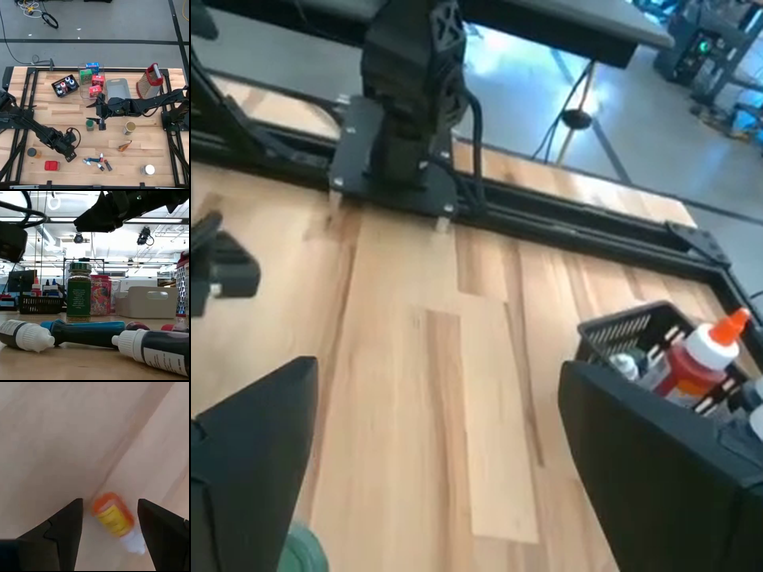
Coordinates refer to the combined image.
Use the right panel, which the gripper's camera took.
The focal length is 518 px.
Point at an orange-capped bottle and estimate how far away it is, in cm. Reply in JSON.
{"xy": [687, 369], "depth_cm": 32.0}
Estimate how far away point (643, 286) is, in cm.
52.4
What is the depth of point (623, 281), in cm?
52.0
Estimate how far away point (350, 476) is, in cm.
30.0
